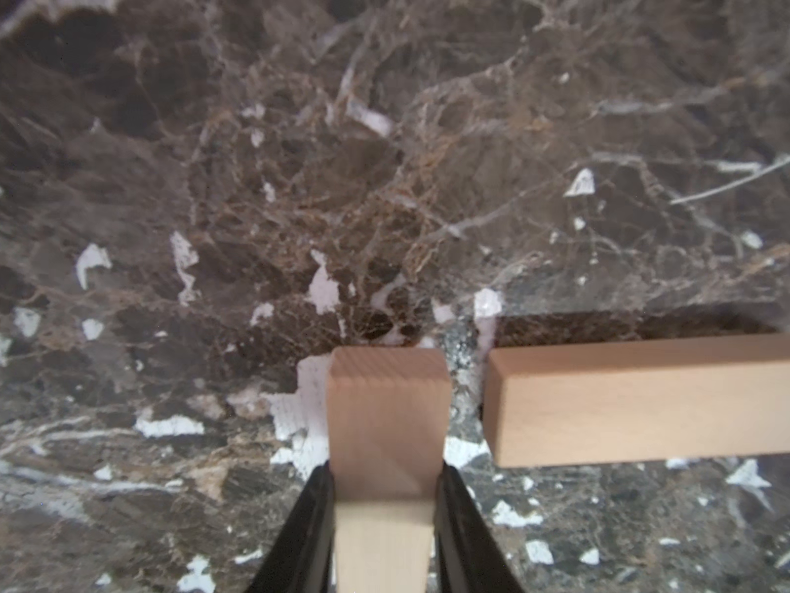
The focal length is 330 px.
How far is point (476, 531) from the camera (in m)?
0.071
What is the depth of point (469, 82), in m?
0.074
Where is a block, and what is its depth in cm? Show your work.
Location: (648, 400)
Endpoints: (661, 340), (667, 458)
Span in pixels = sqrt((667 - 661)**2 + (458 - 340)**2) = 118 px
Real span ~ 3.3 cm
Depth = focal length * real span / span in pixels = 330 * 3.3 / 118 = 9.2 cm
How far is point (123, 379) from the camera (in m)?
0.099
